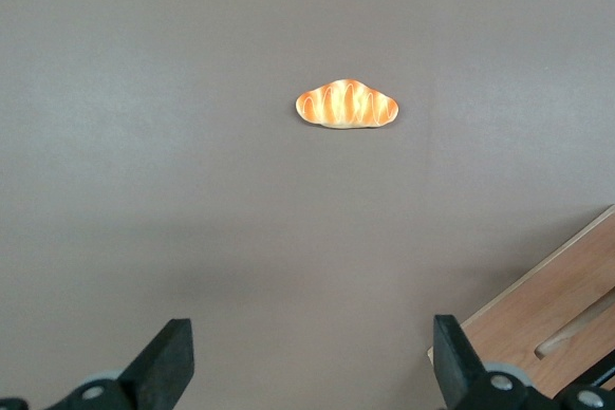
Could you work out the full three-part move from my fingertips to the small orange bread roll? Reply in plain English.
Answer: Relative to the jaws and in their own frame, the small orange bread roll is 0.7 inches to the right, 3.1 inches up and 15.0 inches forward.
